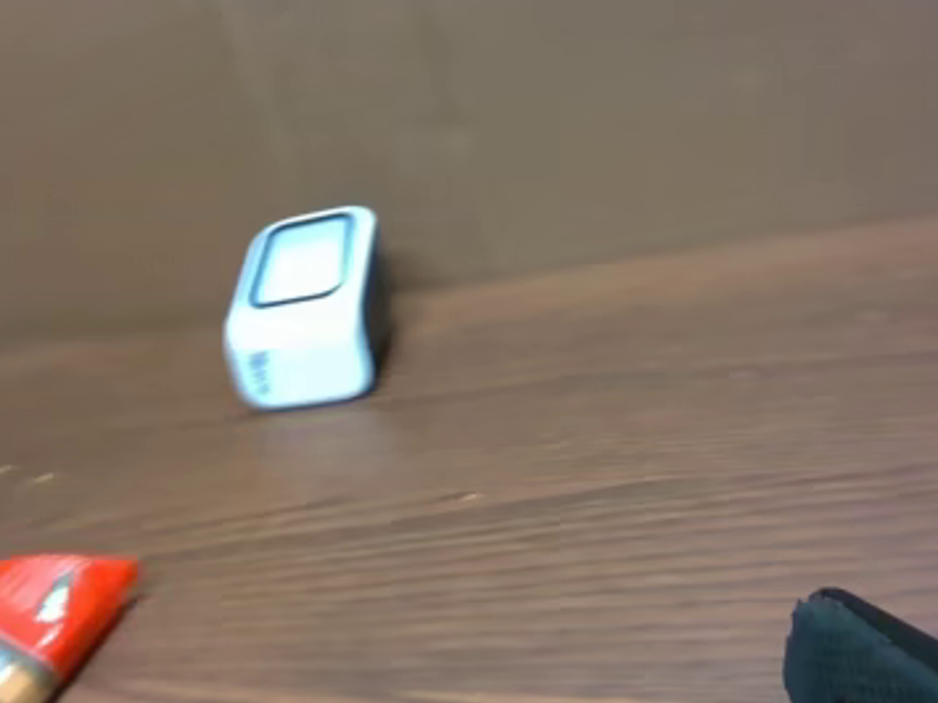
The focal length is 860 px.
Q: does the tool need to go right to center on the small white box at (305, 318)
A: No
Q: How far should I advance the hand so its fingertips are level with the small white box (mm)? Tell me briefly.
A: Roughly 418 mm.
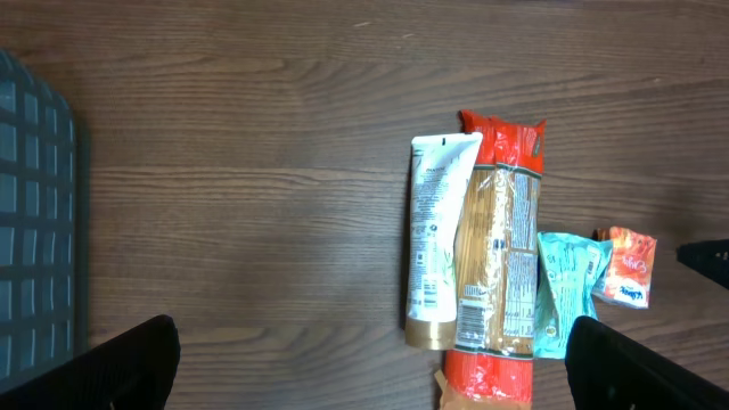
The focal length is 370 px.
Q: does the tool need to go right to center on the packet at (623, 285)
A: Yes
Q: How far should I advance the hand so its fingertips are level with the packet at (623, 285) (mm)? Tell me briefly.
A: Roughly 228 mm.
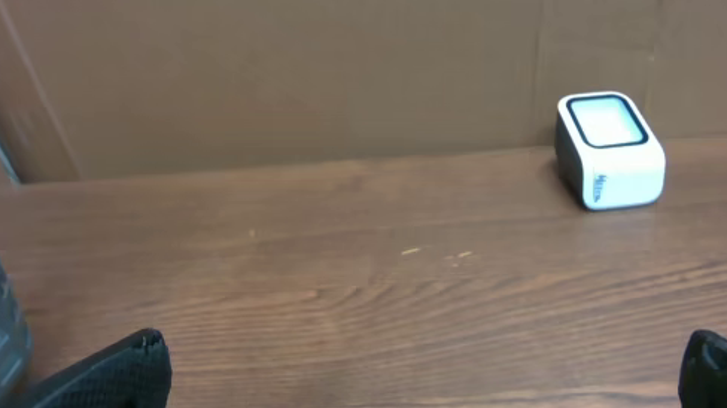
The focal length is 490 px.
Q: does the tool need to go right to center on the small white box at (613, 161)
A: Yes
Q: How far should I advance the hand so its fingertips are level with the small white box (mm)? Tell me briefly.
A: Roughly 384 mm.
